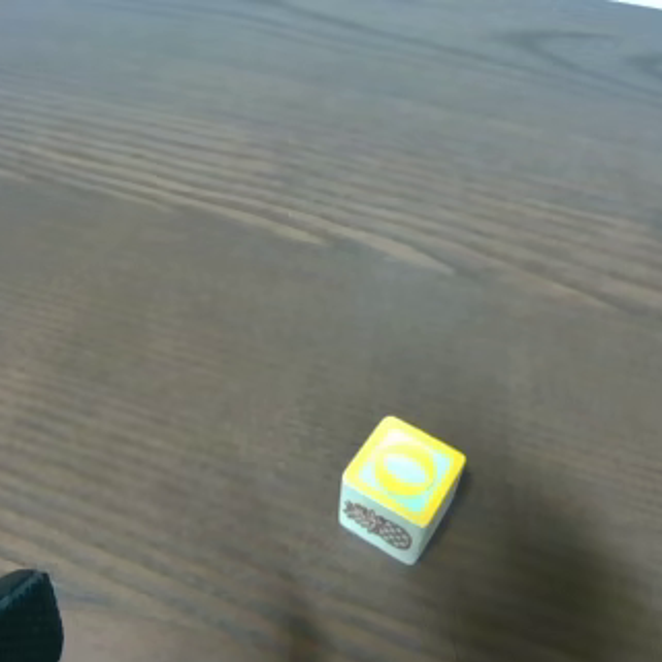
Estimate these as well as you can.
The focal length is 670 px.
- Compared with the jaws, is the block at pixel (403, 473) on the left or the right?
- right
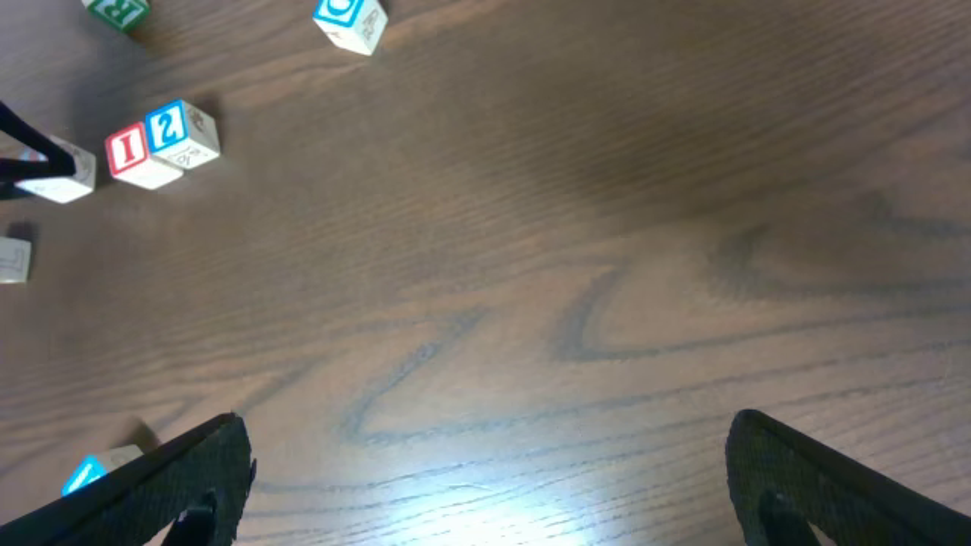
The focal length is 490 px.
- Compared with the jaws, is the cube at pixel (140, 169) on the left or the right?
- left
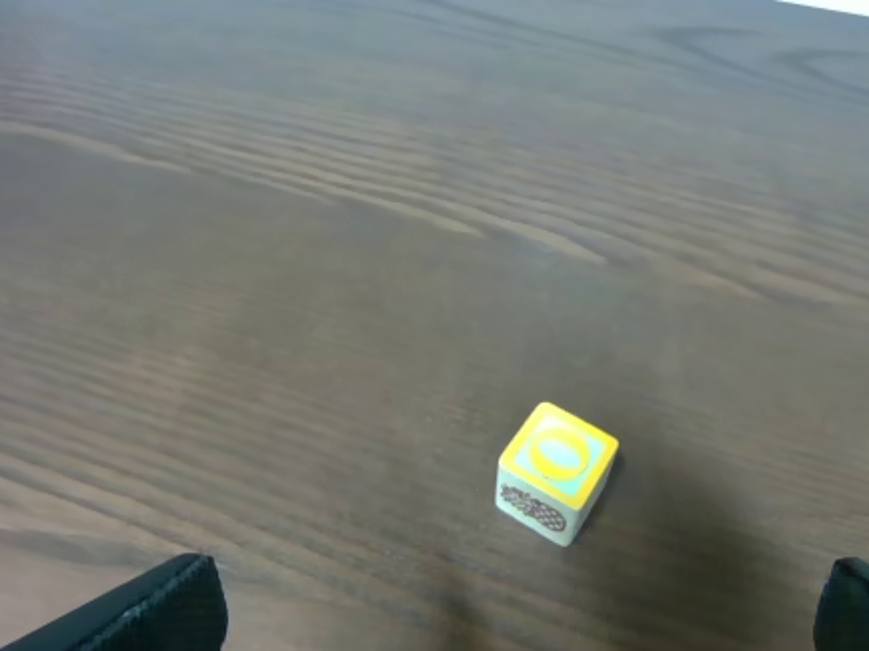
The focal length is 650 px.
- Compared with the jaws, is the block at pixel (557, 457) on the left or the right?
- right
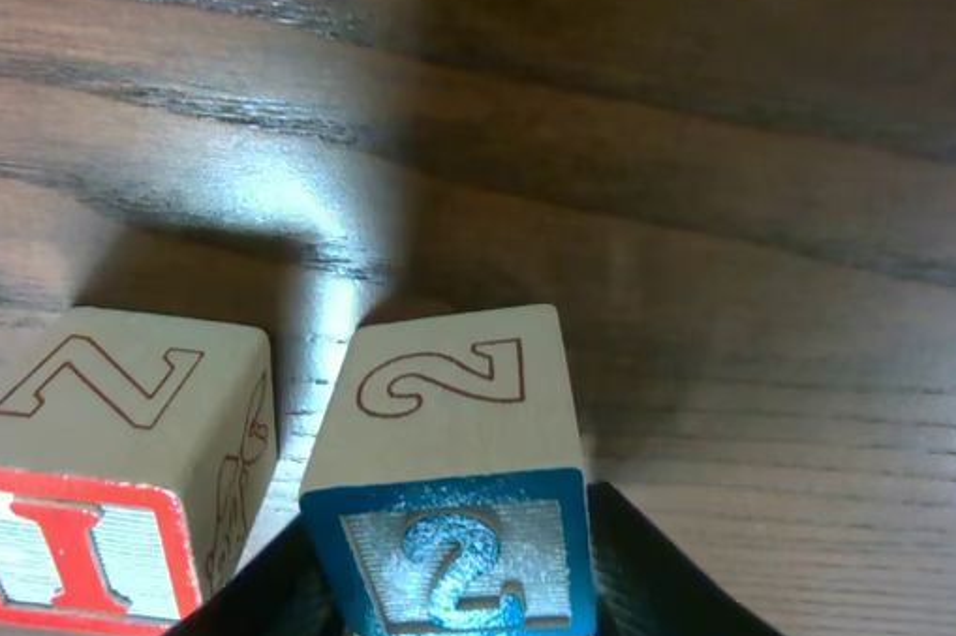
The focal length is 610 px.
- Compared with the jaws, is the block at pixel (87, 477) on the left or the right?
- left
